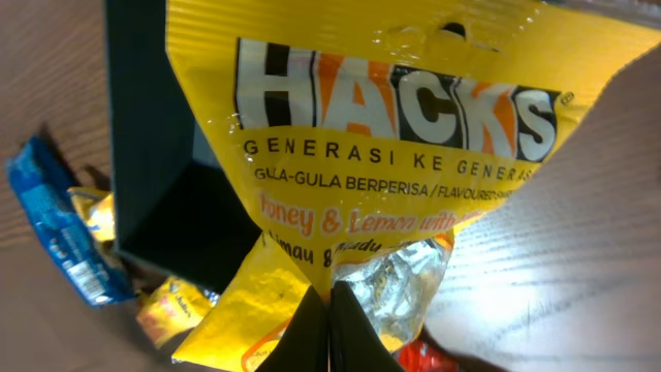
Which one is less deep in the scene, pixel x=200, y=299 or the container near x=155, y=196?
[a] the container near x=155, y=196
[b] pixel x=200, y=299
[a] the container near x=155, y=196
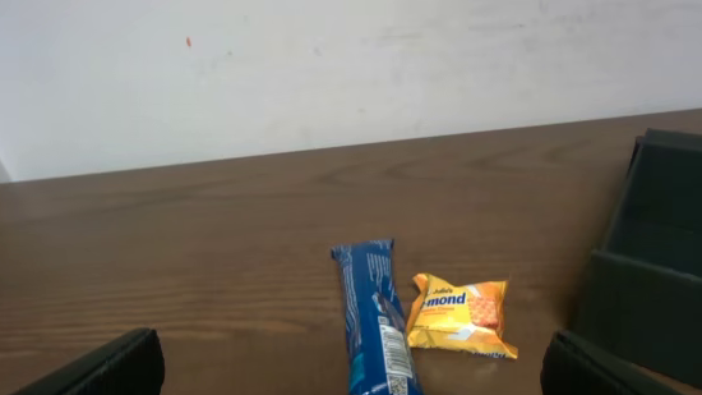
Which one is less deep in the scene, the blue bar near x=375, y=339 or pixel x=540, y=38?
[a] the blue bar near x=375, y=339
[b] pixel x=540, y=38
[a] the blue bar near x=375, y=339
